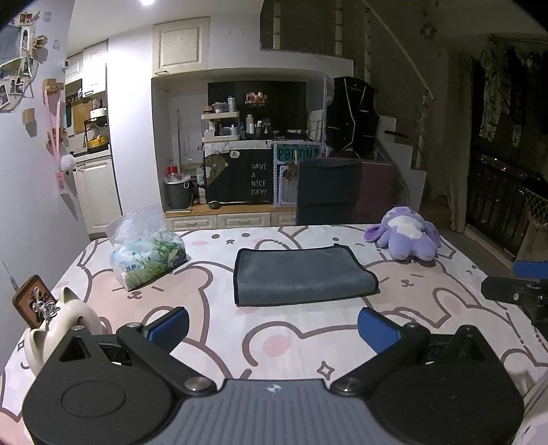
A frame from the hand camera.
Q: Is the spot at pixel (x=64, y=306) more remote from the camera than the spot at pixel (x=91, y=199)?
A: no
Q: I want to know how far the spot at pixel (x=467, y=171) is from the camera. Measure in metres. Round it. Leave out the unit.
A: 2.2
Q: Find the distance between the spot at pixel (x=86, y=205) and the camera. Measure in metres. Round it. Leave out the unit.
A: 2.0
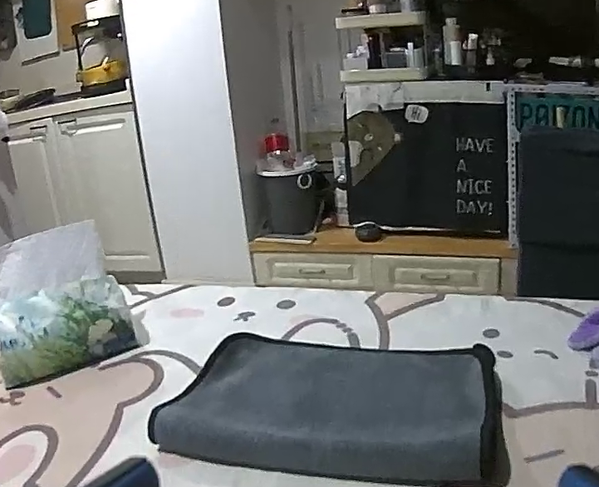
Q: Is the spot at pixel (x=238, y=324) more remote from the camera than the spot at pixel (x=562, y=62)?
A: no
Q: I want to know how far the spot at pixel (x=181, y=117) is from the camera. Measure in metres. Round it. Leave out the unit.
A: 2.4
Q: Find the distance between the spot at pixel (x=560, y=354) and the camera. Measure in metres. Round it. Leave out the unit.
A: 0.6
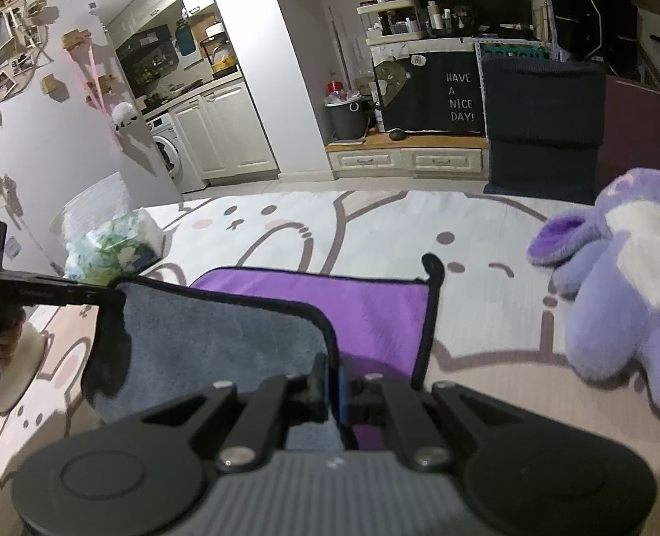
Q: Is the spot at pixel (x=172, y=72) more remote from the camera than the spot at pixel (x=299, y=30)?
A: yes
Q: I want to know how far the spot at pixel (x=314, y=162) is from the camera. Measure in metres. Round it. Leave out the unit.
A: 2.2
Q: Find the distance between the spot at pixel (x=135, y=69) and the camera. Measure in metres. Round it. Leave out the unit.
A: 2.5
